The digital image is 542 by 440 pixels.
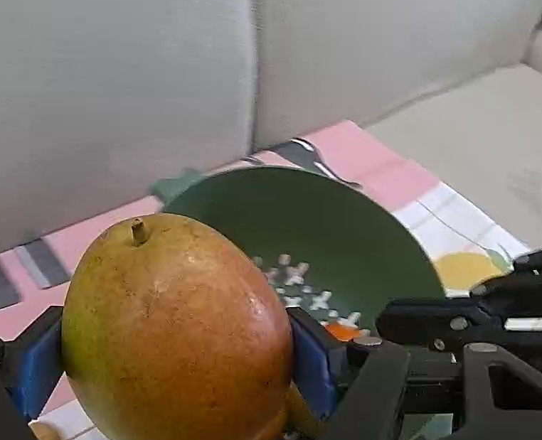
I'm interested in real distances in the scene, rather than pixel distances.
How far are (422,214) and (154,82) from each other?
256mm

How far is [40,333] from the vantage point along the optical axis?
0.110 meters

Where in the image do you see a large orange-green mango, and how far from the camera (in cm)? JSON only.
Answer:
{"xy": [177, 334], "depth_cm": 10.4}

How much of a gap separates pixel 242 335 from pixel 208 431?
0.023 meters

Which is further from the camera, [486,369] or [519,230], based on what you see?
[519,230]

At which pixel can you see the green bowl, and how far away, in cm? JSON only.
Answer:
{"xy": [377, 229], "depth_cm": 35.7}

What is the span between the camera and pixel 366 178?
1.619ft

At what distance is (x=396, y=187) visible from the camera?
0.488m

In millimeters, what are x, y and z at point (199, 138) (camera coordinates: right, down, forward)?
(-59, -67, 437)

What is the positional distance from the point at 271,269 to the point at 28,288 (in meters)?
0.171

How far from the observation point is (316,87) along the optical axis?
0.516m

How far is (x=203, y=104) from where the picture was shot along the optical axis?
1.394 ft

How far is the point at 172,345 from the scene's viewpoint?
10.4 centimetres

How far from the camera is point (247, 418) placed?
0.111 meters

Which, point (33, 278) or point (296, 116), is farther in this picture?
point (296, 116)

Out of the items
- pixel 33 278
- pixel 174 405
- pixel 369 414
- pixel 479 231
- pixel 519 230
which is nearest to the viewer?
pixel 369 414

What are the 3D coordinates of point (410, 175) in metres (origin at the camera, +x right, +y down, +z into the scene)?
(0.136, -0.042, 0.507)

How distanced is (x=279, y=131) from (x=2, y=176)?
271 millimetres

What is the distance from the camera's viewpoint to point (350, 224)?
0.366 m
